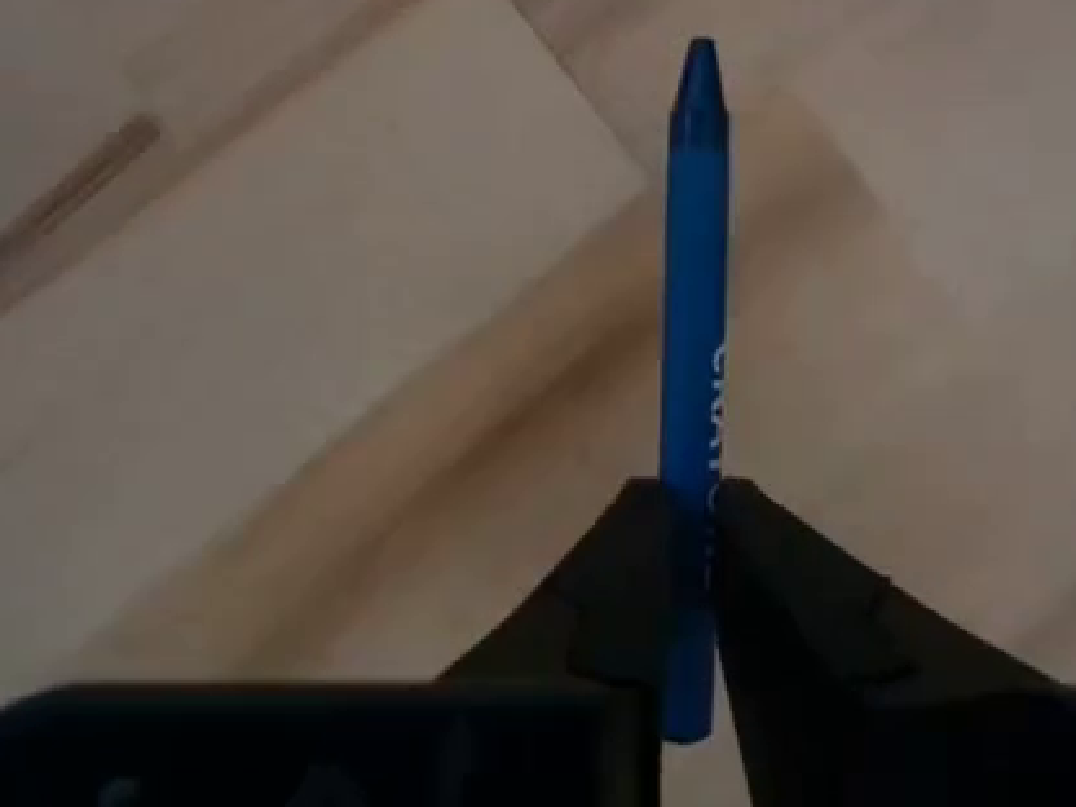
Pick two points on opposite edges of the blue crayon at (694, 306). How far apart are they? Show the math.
True size ~ 8.4 cm
Edges: (682, 741), (702, 40)
Apparent size = sqrt((702 - 682)**2 + (741 - 40)**2) = 701 px
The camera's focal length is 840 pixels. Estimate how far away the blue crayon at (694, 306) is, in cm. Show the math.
Distance = focal length * true size / apparent size = 840 * 8.4 / 701 = 10.1 cm
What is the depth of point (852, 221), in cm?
12.3
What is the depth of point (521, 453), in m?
0.122
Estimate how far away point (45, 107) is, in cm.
11.4
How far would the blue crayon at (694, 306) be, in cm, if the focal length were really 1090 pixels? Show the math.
Distance = focal length * true size / apparent size = 1090 * 8.4 / 701 = 13.1 cm
